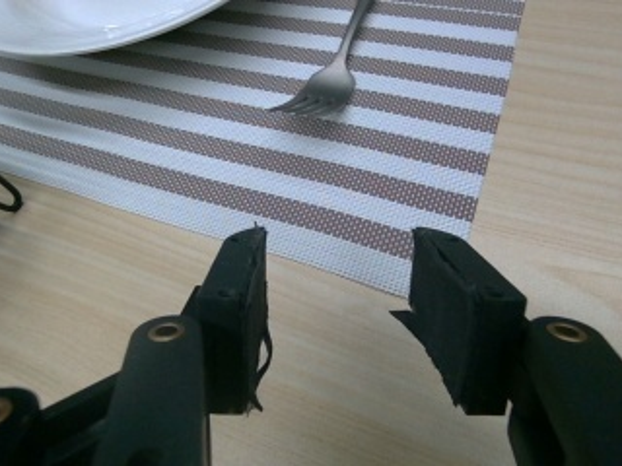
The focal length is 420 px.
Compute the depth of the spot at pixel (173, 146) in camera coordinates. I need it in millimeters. The range from the camera to the spot at pixel (173, 146) is 200 millimeters.
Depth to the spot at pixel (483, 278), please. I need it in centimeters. From where the picture was taken, the spot at pixel (483, 278) is about 7.8 centimeters away.
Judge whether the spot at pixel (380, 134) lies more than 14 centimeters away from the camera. Yes
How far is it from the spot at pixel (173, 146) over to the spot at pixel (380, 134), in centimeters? Going straight from the spot at pixel (173, 146) to the spot at pixel (380, 134) covers 9.7 centimeters.
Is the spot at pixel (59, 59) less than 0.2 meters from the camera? No
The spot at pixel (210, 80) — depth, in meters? From where the picture was taken, the spot at pixel (210, 80) is about 0.219 meters away.
